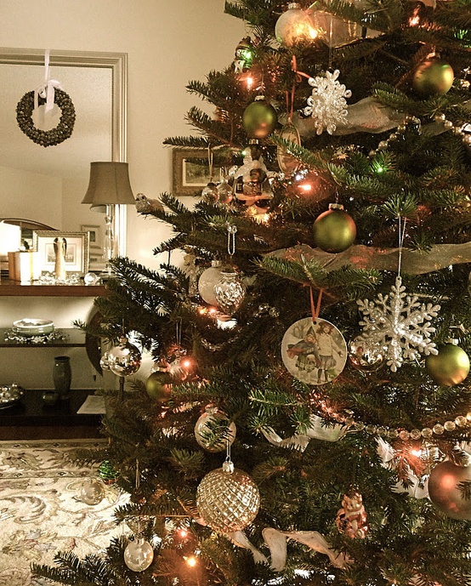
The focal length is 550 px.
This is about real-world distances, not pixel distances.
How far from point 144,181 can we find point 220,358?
210 centimetres

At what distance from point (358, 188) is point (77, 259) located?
2.35 meters

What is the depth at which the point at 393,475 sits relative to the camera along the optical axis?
2.85 ft

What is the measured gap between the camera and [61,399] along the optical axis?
2.90 metres

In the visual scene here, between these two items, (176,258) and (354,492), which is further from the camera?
(176,258)

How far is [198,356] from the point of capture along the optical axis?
916mm

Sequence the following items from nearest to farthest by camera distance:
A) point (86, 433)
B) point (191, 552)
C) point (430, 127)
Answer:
point (430, 127)
point (191, 552)
point (86, 433)

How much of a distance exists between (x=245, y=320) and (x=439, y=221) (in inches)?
14.3

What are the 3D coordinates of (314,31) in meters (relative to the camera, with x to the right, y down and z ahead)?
(0.12, -0.40, 0.83)

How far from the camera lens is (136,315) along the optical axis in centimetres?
101

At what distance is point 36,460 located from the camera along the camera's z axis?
8.48ft

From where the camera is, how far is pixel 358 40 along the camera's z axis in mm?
832

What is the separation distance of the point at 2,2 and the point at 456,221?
278cm

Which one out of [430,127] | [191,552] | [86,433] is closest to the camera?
[430,127]

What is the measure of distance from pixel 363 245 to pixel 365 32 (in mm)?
316

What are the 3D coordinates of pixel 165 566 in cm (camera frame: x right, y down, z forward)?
(-12, 48, 96)

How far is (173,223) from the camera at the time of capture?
1009 millimetres

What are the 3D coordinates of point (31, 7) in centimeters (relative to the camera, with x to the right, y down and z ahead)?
(-101, -142, 271)

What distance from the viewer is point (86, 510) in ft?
6.92

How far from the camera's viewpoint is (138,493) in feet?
3.09

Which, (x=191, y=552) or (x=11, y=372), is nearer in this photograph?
(x=191, y=552)

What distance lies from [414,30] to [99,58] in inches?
93.2
